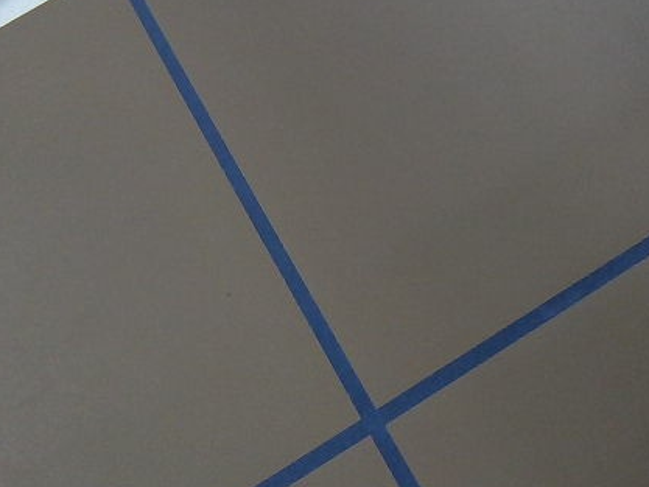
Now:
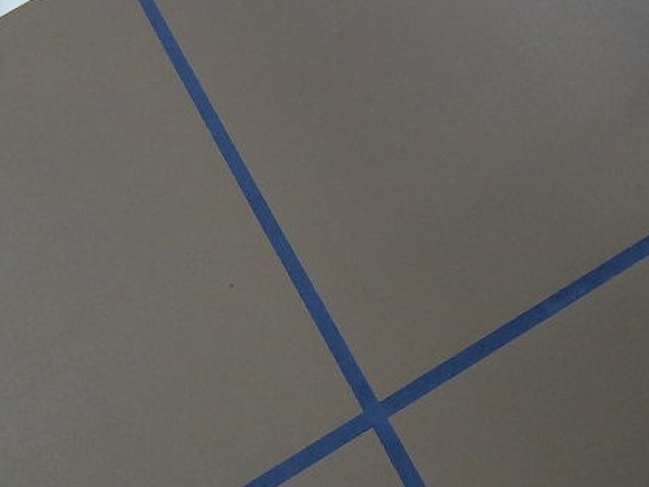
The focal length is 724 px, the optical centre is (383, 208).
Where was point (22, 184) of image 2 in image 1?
[21, 195]
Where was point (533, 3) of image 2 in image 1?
[526, 10]
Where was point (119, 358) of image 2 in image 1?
[118, 368]
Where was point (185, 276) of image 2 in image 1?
[184, 285]
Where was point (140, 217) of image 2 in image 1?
[139, 226]
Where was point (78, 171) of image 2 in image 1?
[77, 182]
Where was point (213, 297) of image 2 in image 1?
[212, 306]
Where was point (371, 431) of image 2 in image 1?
[368, 439]
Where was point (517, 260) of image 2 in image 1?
[513, 266]
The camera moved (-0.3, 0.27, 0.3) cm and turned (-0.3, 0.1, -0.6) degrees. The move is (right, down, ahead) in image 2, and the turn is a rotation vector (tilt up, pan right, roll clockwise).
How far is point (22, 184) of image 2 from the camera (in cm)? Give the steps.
Match in image 1: (21, 195)
Lens distortion: small
Corrected for the turn = (21, 195) rotated by (0.3, -0.1, 0.6) degrees = (20, 187)
Disparity in y = 187 - 184 = 3 px, too small to triangulate
Estimated depth ~ 49.3 cm
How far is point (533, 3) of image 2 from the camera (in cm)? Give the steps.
Match in image 1: (526, 10)
Lens distortion: small
Corrected for the turn = (526, 10) rotated by (0.3, -0.1, 0.6) degrees = (527, 7)
Disparity in x = 527 - 533 = -6 px, too small to triangulate
Estimated depth ~ 48.9 cm
